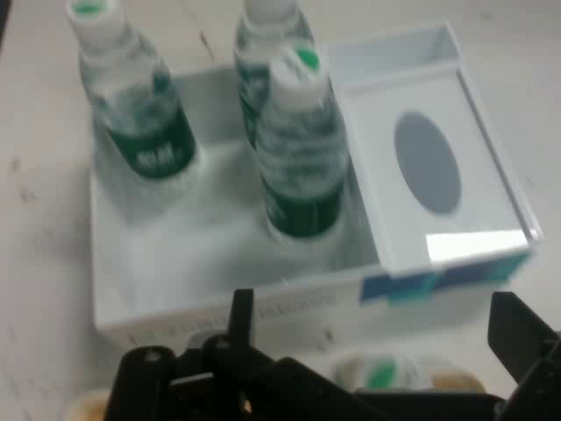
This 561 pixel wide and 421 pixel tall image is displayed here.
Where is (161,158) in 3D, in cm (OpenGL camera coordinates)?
(-9.4, 4.0, -41.7)

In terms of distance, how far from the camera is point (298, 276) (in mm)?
430

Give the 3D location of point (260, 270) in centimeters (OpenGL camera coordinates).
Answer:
(-1.7, -5.0, -43.5)

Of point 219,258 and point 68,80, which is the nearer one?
point 219,258

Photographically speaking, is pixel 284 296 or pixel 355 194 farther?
pixel 355 194

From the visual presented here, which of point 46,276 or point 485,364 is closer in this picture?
point 485,364

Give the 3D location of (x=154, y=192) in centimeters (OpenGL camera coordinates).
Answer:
(-11.1, 1.5, -46.8)

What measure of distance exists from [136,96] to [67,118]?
0.631ft

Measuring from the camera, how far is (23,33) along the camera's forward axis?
0.572m

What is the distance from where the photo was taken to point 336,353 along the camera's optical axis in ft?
1.315

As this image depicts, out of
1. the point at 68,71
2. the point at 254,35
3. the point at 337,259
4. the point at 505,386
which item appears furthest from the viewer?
the point at 68,71

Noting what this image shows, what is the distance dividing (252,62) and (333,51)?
111 millimetres

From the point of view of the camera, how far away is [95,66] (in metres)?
0.338

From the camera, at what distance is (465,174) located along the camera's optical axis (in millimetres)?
376

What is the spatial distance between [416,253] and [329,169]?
0.083 meters

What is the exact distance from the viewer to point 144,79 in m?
0.356

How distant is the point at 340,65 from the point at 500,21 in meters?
0.194

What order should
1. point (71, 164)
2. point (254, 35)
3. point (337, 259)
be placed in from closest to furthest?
point (254, 35), point (337, 259), point (71, 164)

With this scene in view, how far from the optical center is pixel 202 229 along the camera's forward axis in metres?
0.455

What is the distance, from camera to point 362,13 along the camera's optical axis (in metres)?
0.548

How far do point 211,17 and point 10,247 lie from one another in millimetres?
302

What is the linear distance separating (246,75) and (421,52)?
0.171 metres

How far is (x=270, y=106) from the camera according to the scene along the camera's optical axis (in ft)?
1.004
